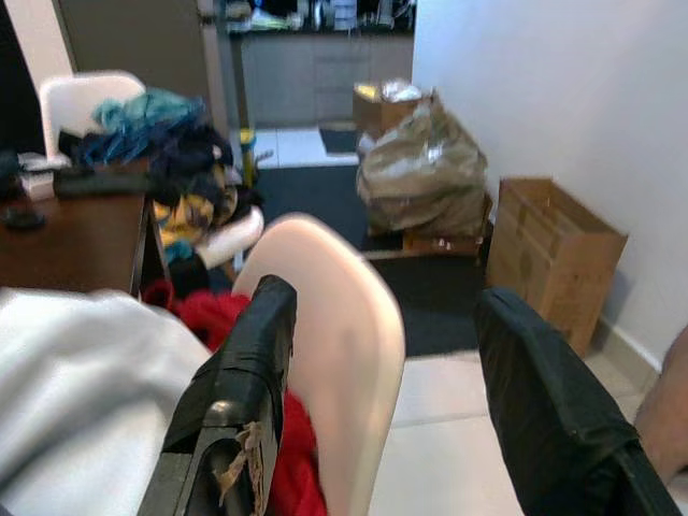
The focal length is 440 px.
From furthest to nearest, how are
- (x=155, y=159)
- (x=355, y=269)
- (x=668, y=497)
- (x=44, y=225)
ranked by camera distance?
1. (x=155, y=159)
2. (x=44, y=225)
3. (x=355, y=269)
4. (x=668, y=497)

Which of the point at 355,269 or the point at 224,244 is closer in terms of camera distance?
the point at 355,269

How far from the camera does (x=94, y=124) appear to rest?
1.123 m

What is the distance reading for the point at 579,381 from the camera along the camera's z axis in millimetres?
71

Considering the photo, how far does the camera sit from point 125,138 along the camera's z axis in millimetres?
1057

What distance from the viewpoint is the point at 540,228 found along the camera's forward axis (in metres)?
1.238

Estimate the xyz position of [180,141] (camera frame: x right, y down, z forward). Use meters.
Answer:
(-0.406, -0.273, 1.055)

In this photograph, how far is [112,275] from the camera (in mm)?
372

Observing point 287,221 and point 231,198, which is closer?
point 287,221

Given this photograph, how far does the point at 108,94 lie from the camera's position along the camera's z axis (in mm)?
1150

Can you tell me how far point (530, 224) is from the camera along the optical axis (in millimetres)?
1294

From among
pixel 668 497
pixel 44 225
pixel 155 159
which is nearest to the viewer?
pixel 668 497

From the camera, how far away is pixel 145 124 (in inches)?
43.10

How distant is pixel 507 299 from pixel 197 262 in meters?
0.987

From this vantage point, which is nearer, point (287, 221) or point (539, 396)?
point (539, 396)

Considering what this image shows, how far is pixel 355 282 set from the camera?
0.952 feet

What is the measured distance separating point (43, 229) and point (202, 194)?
60.7cm

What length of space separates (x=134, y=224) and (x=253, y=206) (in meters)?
0.731

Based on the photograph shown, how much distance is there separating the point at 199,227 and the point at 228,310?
2.288 ft

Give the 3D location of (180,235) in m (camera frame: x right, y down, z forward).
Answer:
(-0.391, -0.042, 1.018)

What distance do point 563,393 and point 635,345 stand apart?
1.387m

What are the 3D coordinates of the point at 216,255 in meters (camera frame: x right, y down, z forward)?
(-0.317, 0.004, 1.057)

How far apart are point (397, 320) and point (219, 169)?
0.974 meters
